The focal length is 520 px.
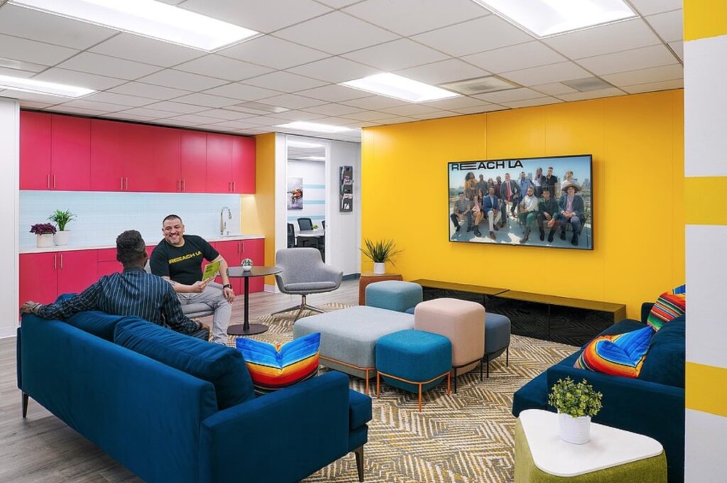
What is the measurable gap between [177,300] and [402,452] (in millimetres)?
1762

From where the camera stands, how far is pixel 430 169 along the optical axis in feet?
24.5

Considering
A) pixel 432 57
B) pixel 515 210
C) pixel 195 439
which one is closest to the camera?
pixel 195 439

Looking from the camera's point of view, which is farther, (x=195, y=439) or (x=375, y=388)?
(x=375, y=388)

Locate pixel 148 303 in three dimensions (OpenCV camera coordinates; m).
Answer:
(-1.37, 0.39, 3.28)

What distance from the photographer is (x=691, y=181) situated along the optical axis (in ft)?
5.95

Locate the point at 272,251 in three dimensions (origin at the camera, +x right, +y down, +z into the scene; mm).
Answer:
(-1585, 168, 9055)

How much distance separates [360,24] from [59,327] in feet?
9.01

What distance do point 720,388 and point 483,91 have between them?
4.34 meters

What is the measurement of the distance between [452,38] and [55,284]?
5.80 meters

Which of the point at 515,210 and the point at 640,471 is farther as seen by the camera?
the point at 515,210

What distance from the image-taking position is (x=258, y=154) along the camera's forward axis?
9281 millimetres

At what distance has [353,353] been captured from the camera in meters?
4.21

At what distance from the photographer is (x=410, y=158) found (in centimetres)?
771

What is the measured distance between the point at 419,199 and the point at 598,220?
8.28 ft

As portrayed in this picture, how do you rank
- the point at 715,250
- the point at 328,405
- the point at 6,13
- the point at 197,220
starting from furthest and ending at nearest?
the point at 197,220, the point at 6,13, the point at 328,405, the point at 715,250

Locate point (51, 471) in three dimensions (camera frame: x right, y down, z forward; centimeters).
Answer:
(-180, 133, 299)

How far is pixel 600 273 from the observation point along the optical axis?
19.7ft

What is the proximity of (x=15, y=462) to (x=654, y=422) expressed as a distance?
353 centimetres

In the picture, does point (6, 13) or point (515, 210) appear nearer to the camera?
point (6, 13)

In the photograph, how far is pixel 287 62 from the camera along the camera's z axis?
4469 mm

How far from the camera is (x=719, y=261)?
1766 mm

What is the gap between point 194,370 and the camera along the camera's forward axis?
2.30m
